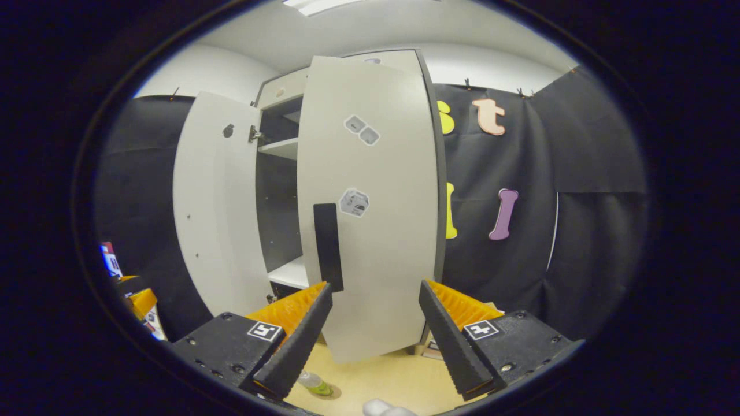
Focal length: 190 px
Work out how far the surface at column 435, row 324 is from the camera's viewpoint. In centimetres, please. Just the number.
9.7
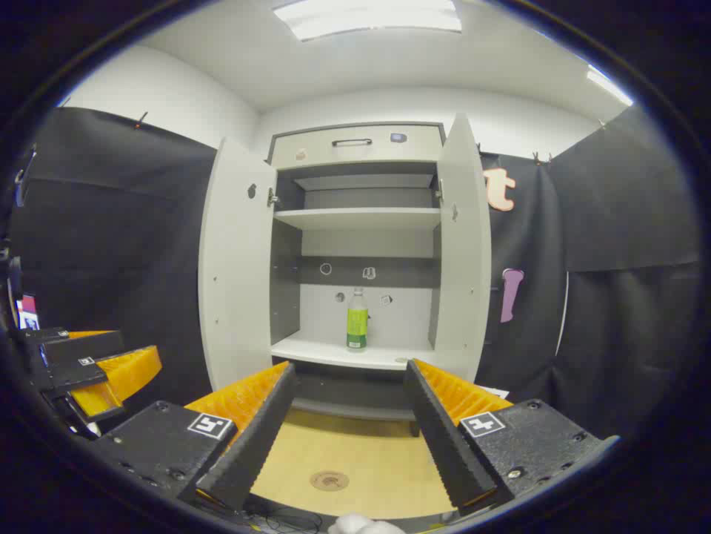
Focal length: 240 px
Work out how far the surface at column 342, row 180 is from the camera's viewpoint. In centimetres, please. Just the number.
77.8
